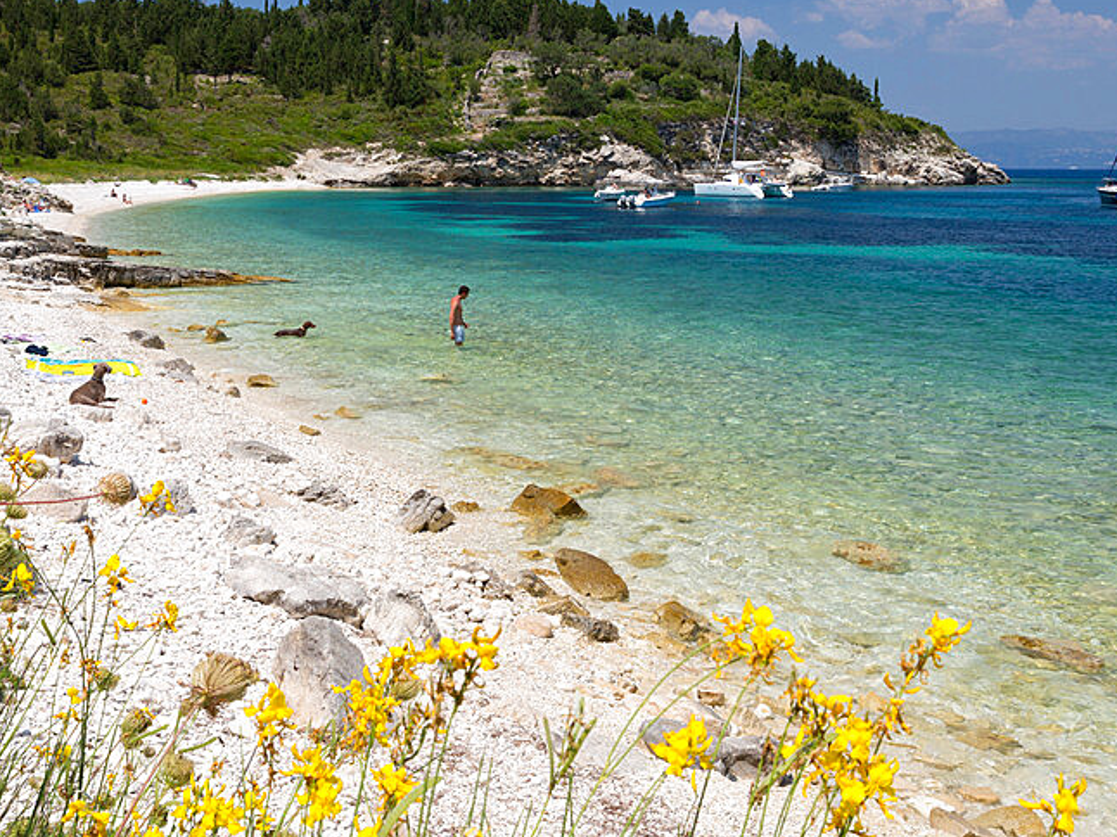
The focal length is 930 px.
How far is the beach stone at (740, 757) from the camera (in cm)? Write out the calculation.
Endpoints: (715, 757), (764, 757)
True span ≈ 31.6 cm
Span in the image = 764 − 715 = 49 px
Depth = focal length × true span ÷ span in the image = 930 × 31.6 ÷ 49 = 599.8 cm
